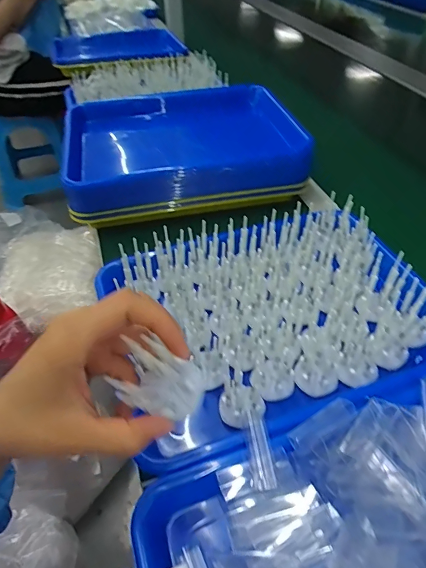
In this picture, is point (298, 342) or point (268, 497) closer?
point (268, 497)

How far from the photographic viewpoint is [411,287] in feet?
1.223

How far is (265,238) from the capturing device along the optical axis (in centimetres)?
45.1

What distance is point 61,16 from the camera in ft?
3.485

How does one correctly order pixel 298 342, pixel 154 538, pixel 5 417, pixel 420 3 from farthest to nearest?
pixel 420 3 → pixel 298 342 → pixel 154 538 → pixel 5 417

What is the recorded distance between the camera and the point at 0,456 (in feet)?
0.734

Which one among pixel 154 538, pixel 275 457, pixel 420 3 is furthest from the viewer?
pixel 420 3

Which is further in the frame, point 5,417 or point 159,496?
point 159,496

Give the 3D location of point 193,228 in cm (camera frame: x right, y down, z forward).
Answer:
(-2.1, -5.9, 42.1)

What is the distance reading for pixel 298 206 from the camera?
457mm

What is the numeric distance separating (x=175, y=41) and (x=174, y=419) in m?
1.215

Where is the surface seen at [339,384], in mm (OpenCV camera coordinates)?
(114, 91, 361)

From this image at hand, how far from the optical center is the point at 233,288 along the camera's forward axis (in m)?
0.419

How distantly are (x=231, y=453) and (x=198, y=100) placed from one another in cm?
54.0

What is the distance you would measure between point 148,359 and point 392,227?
1.154 meters

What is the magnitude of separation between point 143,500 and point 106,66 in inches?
31.08

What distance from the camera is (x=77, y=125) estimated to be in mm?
608

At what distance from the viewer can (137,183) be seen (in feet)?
1.679

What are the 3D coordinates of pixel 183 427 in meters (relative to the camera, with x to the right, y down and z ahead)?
(-0.025, 0.121, 0.337)

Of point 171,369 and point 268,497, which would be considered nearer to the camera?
point 171,369

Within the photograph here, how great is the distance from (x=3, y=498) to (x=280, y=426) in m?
0.222

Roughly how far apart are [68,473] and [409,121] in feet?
5.359

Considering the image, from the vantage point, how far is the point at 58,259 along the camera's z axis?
3.803 ft
